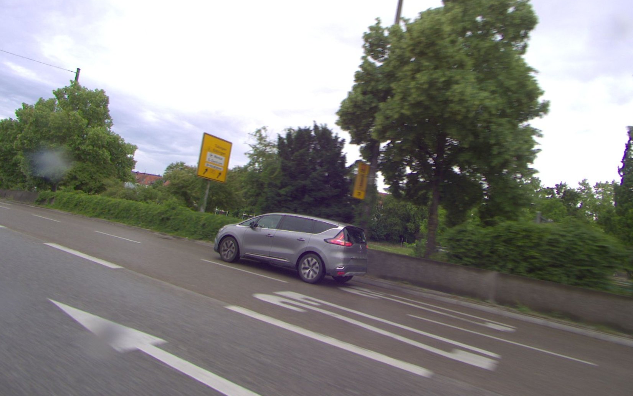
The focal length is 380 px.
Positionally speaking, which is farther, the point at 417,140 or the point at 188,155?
the point at 188,155

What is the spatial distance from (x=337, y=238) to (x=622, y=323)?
6.93 meters

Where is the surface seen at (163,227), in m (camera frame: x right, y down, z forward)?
(-7.08, 1.33, 17.78)

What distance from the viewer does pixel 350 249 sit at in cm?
905

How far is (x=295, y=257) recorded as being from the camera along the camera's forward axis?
971cm

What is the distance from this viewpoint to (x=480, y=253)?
11.0 metres

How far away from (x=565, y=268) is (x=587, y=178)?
7255cm

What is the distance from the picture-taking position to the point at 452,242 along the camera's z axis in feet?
37.6

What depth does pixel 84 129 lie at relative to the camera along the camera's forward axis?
2910 cm

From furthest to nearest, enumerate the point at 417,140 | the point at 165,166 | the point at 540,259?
1. the point at 165,166
2. the point at 417,140
3. the point at 540,259

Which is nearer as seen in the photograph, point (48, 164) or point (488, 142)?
point (488, 142)

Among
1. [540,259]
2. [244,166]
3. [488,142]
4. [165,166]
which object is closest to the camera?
[540,259]

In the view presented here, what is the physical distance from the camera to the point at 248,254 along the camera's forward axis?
10609 mm

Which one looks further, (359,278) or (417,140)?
(417,140)

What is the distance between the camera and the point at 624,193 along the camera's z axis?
3639 cm

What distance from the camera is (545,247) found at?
10.0 m

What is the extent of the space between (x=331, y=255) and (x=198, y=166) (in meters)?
10.4

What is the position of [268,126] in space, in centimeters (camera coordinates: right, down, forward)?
(-221, -318, 1790)

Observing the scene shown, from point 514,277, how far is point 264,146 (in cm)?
1179

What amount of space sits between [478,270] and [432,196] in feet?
15.2

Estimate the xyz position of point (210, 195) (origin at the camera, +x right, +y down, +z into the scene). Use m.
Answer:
(-5.20, -0.12, 18.78)

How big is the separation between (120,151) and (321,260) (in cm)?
2674

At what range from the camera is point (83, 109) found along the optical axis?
97.3 feet
